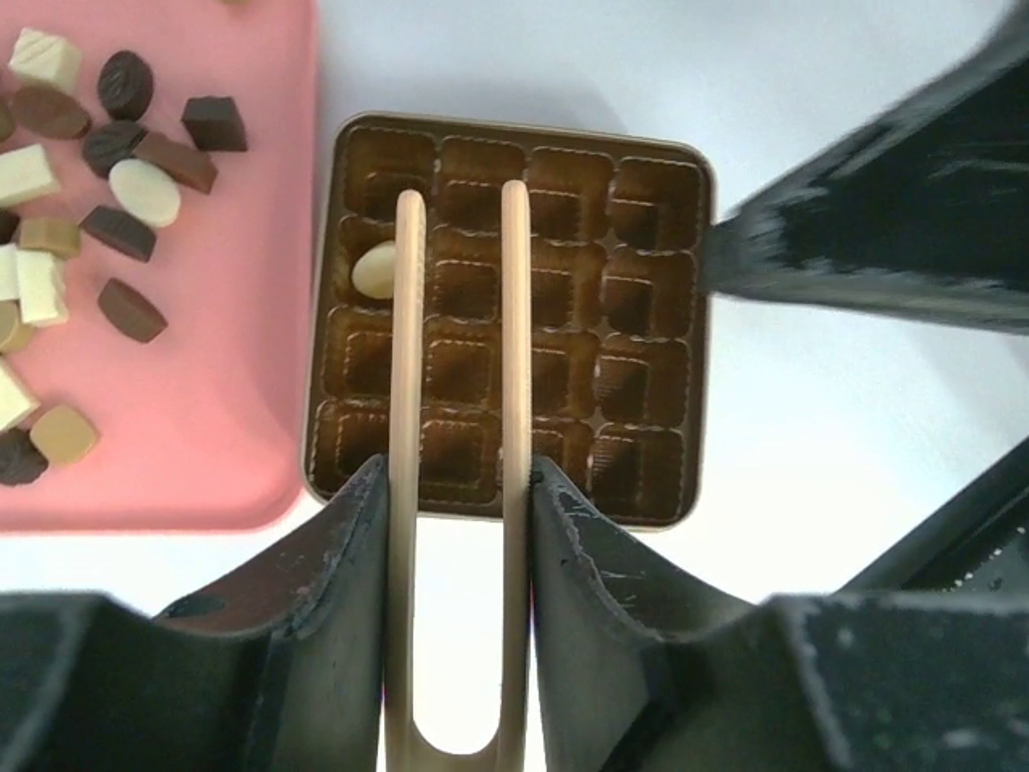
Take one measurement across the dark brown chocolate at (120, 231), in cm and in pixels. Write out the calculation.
Actual span: about 3.4 cm
Edge pixels: (90, 214), (153, 249)
Span in the image = sqrt((153 - 90)^2 + (249 - 214)^2) = 72 px
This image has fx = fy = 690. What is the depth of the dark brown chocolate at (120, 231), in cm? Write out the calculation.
Distance from the camera = focal length * actual span / span in the image = 690 * 3.4 / 72 = 32.6 cm
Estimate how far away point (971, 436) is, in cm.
38.6
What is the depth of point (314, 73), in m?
0.364
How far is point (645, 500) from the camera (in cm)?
32.1
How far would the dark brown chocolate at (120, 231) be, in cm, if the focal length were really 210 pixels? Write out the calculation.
Distance from the camera = focal length * actual span / span in the image = 210 * 3.4 / 72 = 9.9 cm
